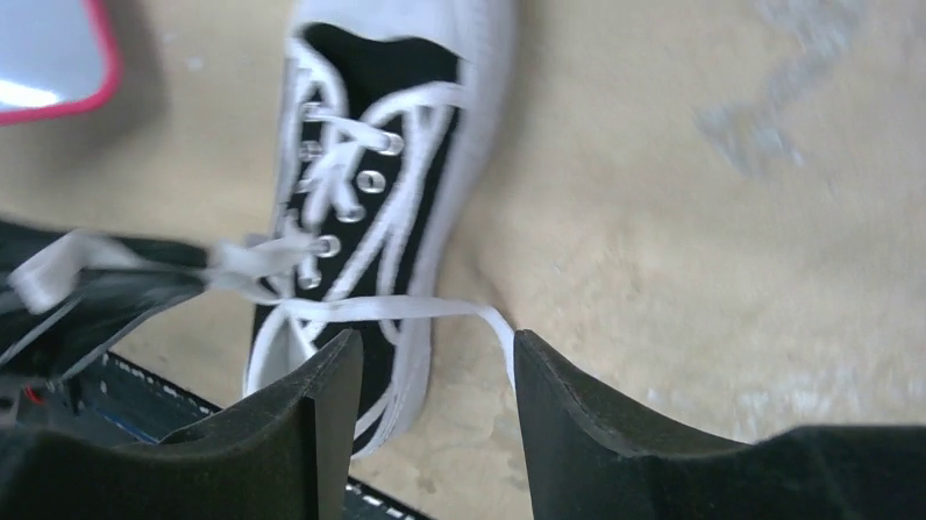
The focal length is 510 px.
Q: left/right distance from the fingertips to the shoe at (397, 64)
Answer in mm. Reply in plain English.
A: 15 mm left or so.
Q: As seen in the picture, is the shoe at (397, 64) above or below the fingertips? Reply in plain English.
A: In the picture, the shoe at (397, 64) is above the fingertips.
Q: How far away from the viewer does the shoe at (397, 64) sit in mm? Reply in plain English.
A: Depth: 181 mm.
